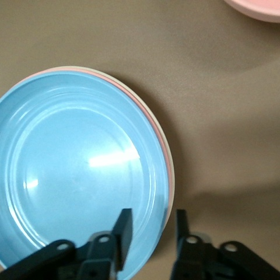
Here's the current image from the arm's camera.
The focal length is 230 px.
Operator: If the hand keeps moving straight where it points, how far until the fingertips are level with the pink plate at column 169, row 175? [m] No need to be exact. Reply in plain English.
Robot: Along the tool axis, the pink plate at column 169, row 175 sits beyond the tool tip by 0.03 meters.
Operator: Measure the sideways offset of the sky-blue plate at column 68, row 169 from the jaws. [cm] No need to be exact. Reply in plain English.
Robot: The TCP must translate sideways to align with the sky-blue plate at column 68, row 169, by 9 centimeters left.
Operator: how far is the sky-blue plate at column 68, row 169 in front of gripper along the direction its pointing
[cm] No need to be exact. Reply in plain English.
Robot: Counting only the direction the gripper points, the sky-blue plate at column 68, row 169 is ahead of the jaw tips by 7 centimeters.
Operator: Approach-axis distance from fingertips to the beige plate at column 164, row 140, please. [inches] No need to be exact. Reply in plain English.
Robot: The forward offset of the beige plate at column 164, row 140 from the gripper's fingertips along the gripper's axis is 1 inch.
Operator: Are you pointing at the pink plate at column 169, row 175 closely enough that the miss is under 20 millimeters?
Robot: No
